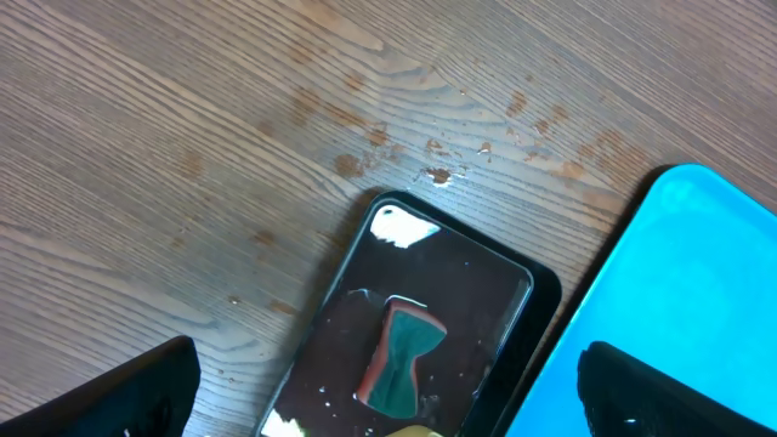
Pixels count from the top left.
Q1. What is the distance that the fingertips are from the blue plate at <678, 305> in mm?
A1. 426

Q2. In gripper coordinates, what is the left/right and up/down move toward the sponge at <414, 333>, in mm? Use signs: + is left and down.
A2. (-22, 172)

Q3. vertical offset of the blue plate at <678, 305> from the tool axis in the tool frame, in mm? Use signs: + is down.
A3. 181

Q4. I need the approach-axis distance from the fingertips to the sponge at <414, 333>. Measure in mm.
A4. 199

